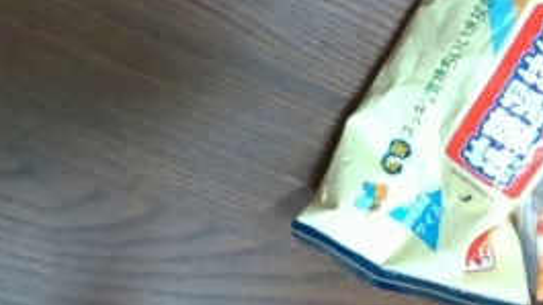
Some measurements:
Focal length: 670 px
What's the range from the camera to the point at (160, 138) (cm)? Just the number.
33.9
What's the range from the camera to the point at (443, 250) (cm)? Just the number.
35.3
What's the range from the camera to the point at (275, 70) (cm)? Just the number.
33.6
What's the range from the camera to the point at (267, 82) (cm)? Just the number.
33.7
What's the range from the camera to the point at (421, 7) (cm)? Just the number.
33.2
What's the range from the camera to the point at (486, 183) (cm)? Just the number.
34.8
